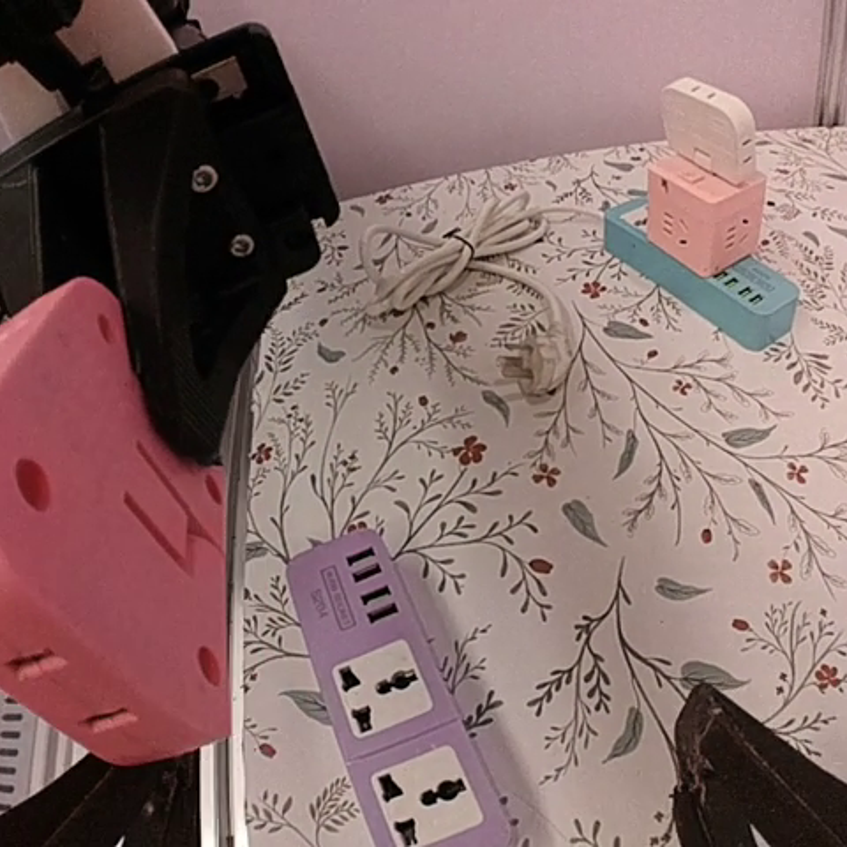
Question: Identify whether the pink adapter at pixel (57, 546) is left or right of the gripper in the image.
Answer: left

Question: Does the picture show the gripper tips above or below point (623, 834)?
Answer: above

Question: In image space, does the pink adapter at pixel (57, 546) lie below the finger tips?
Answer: no

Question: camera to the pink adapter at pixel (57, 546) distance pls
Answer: approx. 5 cm

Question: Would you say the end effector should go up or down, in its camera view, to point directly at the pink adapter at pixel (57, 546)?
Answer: up

